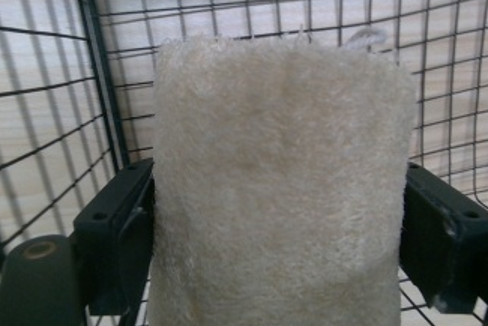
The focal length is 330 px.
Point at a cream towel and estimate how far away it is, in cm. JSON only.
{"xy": [280, 196], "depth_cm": 6.6}
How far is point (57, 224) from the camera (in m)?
0.142
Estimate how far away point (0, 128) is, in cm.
13.2
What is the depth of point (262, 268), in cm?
6.8
